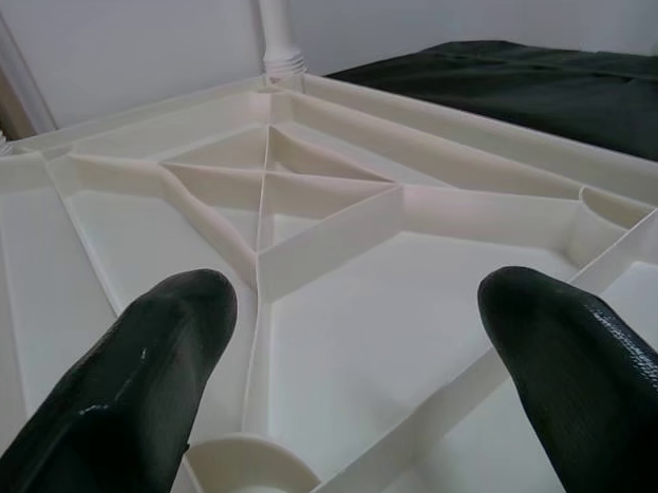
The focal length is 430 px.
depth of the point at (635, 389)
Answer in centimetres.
6.1
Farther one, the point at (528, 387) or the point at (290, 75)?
point at (290, 75)
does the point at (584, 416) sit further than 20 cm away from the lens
No
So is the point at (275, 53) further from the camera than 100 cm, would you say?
No
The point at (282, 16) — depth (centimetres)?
49.2
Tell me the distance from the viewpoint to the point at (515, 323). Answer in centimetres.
8.9
